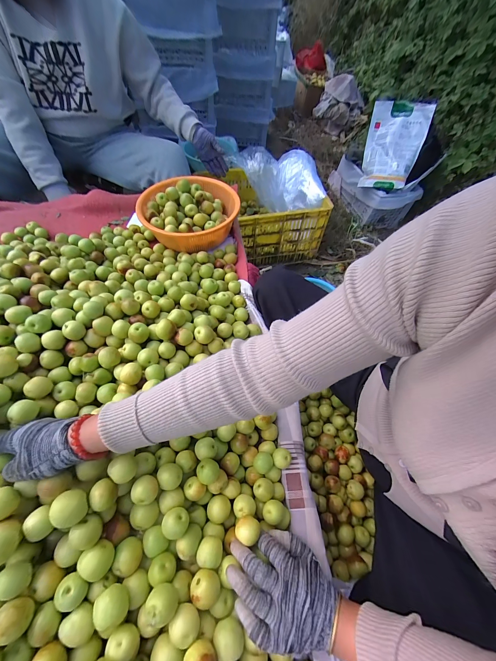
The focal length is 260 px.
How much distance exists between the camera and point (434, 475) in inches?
8.40

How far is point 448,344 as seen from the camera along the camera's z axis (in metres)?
0.171

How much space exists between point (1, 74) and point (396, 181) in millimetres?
1622

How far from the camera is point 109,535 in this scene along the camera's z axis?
323 millimetres

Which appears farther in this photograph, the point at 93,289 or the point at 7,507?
the point at 93,289

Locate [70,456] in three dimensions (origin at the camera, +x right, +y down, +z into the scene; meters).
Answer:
(-0.201, 0.143, 0.289)

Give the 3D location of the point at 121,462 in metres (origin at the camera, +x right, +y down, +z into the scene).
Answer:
(-0.161, 0.168, 0.327)

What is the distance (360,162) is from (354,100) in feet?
2.693

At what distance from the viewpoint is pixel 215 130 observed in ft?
5.039

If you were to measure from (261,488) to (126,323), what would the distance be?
35.6cm

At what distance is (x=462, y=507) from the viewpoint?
0.677 ft

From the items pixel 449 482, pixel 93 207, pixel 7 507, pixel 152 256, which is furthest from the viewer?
pixel 93 207

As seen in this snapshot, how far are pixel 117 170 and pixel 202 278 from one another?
29.35 inches

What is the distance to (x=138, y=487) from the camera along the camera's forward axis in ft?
1.081

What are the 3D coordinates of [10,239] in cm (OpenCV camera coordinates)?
(-66.2, -25.4, 71.3)

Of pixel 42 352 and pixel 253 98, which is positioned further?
pixel 253 98

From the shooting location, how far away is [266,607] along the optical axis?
0.288 metres

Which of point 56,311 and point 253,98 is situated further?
point 253,98

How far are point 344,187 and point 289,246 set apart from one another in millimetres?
706

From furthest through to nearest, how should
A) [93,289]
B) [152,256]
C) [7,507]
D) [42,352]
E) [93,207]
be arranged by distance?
[93,207], [152,256], [93,289], [42,352], [7,507]

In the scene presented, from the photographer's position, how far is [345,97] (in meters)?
1.818

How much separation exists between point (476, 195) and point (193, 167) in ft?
4.941

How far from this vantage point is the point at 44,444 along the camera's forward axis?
29.1 centimetres
